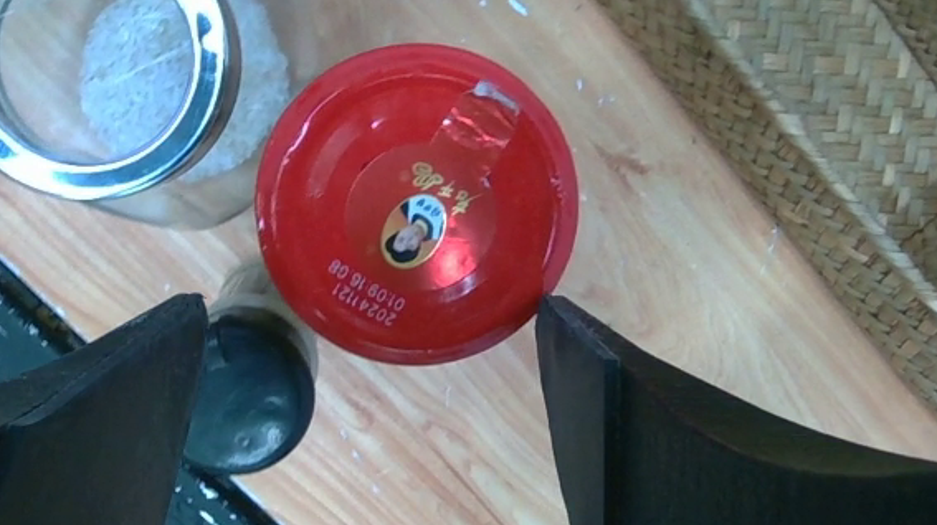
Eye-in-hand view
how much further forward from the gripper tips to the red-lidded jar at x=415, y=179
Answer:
1.5 cm
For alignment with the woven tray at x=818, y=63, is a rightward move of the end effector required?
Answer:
Yes
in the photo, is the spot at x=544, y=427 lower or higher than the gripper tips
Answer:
Lower
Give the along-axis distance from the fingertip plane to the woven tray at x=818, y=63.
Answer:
14.6 cm
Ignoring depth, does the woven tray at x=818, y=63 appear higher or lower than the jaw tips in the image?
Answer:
Higher
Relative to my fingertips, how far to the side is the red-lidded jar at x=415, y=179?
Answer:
1.0 cm to the right
